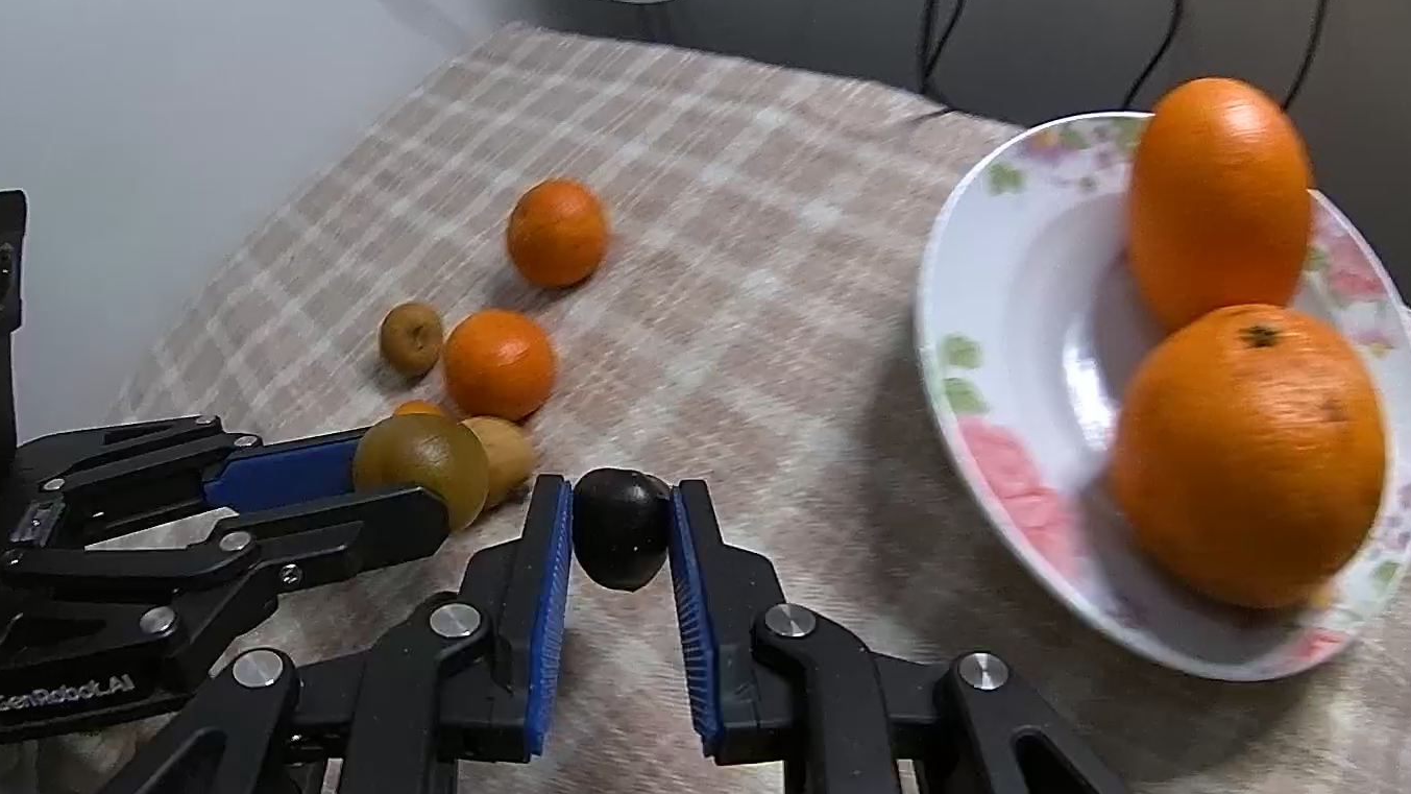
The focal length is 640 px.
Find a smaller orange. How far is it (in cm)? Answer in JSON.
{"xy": [557, 224], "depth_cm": 22.1}
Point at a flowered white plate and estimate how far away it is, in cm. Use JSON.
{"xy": [1032, 323], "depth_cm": 15.2}
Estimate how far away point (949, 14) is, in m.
0.318
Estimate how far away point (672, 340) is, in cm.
20.7
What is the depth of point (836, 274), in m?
0.201
